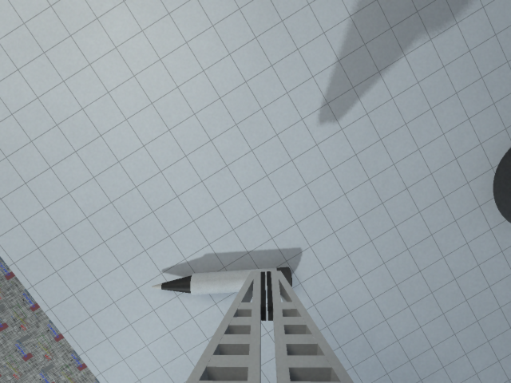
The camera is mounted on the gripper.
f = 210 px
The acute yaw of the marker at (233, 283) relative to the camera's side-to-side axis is 3 degrees.
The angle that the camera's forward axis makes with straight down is 6 degrees.
